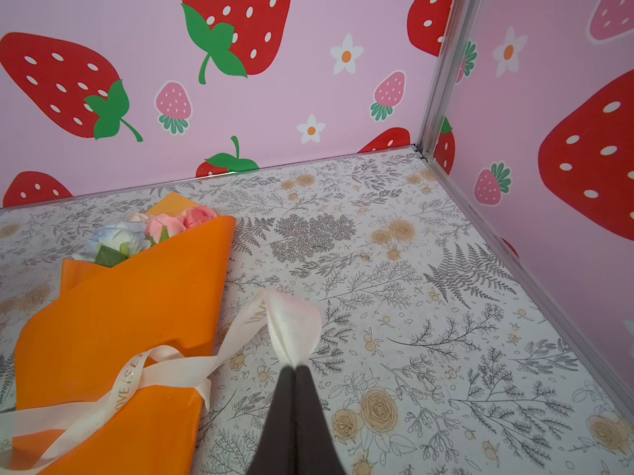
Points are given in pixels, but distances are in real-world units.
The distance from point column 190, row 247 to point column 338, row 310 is 234 mm.
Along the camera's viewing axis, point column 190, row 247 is 385 mm out.
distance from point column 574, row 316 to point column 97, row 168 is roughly 892 mm
